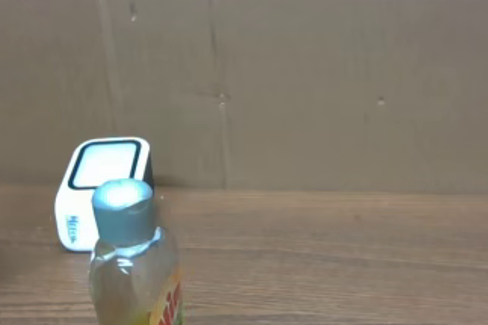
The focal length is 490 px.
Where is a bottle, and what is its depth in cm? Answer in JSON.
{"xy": [133, 266], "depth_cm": 24.9}
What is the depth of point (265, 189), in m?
0.643
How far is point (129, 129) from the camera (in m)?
0.653
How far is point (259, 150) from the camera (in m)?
0.624
